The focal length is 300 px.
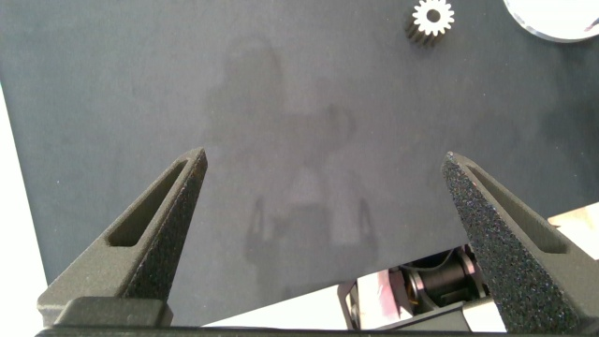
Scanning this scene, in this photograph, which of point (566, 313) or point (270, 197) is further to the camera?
point (270, 197)

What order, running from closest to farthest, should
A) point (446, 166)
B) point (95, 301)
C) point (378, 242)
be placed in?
point (95, 301), point (446, 166), point (378, 242)

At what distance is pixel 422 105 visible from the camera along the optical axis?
0.33 m

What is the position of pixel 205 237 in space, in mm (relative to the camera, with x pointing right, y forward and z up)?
(-99, 319, -73)

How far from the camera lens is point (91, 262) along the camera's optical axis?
71 millimetres

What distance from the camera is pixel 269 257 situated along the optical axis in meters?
0.32

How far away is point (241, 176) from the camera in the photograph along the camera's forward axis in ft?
1.06

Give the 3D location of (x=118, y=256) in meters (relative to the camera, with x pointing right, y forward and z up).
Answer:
(-0.044, 0.073, -0.021)

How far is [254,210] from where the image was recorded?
32.1cm

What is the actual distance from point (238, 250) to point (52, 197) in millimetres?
206

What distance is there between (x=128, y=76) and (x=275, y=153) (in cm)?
18.2

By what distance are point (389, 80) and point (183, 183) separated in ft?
0.94

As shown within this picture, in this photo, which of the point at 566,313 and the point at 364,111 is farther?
the point at 364,111

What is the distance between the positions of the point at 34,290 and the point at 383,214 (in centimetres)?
37.3

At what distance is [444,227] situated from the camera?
1.054 ft

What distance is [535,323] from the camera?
0.07 m

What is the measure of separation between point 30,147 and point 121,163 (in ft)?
0.33

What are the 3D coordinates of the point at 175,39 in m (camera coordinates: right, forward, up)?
(-0.137, 0.333, 0.142)

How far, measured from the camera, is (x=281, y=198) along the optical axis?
12.69 inches

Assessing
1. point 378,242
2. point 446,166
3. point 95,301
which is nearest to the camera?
point 95,301

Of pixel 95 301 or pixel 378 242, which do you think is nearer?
pixel 95 301

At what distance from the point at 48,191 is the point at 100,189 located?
0.185 ft

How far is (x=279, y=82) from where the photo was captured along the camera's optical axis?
33.1 cm
